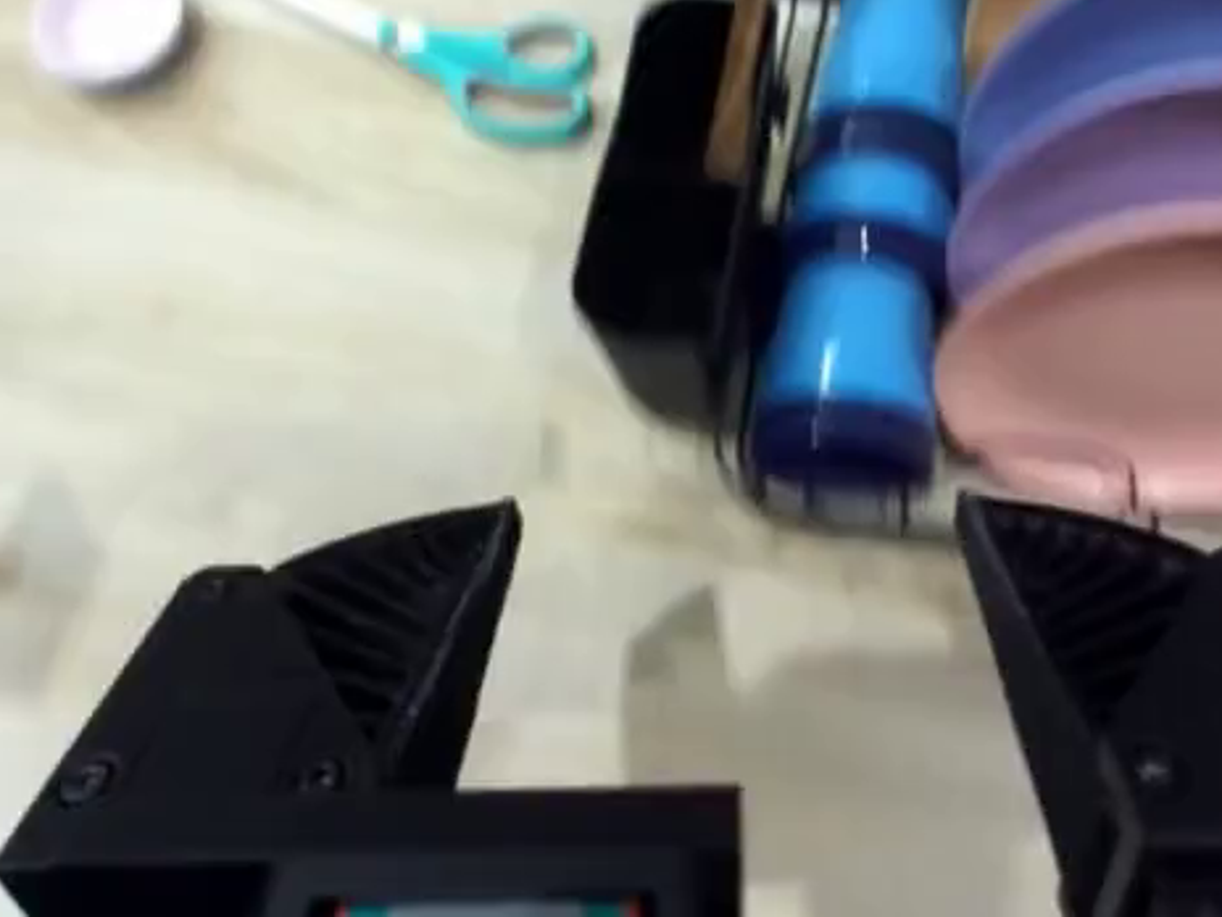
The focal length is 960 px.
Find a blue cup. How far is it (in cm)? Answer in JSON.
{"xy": [891, 59], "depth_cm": 40.9}
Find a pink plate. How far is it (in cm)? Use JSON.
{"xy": [1215, 351], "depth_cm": 35.4}
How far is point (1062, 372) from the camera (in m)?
0.376
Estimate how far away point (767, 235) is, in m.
0.414
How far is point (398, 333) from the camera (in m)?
0.468
